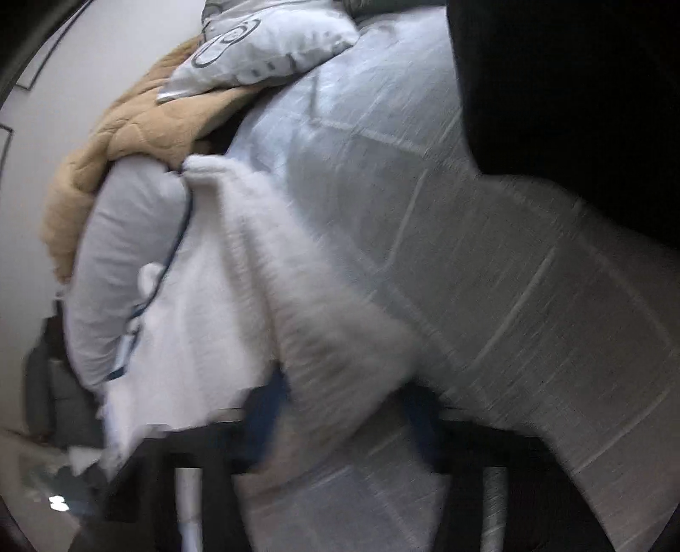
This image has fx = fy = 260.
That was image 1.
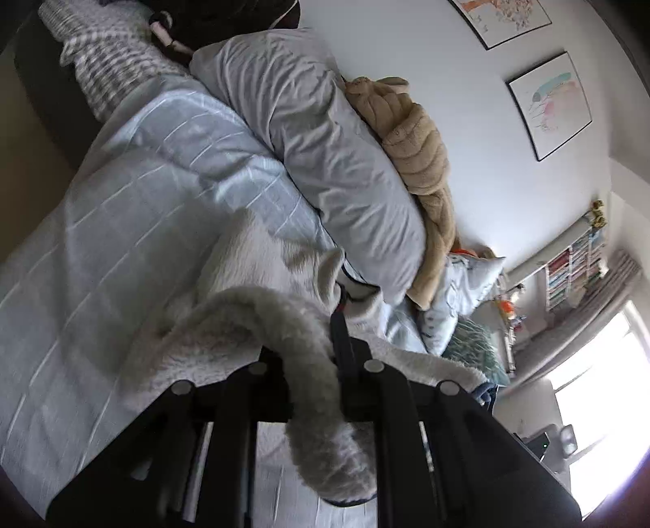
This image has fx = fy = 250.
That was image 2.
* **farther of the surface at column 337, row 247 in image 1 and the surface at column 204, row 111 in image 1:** The surface at column 204, row 111 in image 1
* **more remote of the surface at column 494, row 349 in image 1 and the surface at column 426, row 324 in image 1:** The surface at column 426, row 324 in image 1
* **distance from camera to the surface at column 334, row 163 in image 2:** 0.528 metres
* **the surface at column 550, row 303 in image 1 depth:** 0.066 metres
